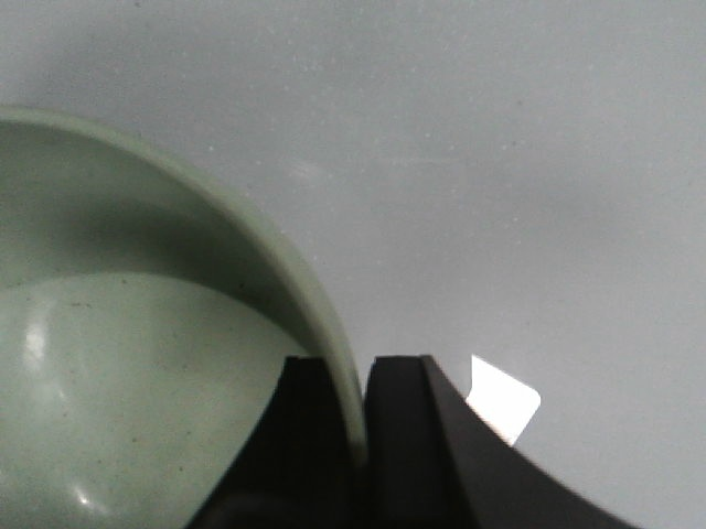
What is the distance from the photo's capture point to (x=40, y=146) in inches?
5.03

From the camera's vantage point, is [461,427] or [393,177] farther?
[393,177]

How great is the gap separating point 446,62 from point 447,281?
0.068 metres

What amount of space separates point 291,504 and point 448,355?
0.110m

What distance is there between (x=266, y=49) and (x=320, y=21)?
0.019m

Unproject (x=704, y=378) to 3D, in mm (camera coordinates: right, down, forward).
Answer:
(109, 39, 168)

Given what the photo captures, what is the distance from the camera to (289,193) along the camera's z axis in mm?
173

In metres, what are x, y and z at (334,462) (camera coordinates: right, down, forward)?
(-0.002, 0.031, 0.080)

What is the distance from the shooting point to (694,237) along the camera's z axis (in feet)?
0.537

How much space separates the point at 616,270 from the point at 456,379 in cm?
6.0

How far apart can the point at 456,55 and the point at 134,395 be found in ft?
0.447

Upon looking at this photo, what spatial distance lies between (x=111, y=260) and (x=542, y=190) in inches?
4.99

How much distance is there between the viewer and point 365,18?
0.168 meters

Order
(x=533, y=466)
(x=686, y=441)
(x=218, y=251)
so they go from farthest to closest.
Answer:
(x=686, y=441) > (x=218, y=251) > (x=533, y=466)

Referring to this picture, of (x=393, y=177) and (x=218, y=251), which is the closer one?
(x=218, y=251)

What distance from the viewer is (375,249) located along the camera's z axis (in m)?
0.173

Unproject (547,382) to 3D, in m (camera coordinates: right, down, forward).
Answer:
(0.063, 0.042, 0.173)

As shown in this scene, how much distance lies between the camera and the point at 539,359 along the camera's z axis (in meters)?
0.172

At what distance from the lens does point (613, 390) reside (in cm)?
17.1

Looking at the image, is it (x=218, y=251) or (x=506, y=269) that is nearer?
(x=218, y=251)

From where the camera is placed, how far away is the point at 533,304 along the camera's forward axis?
17.1 centimetres

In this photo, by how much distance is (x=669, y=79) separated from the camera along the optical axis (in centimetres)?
16.0

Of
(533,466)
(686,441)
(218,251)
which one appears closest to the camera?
(533,466)
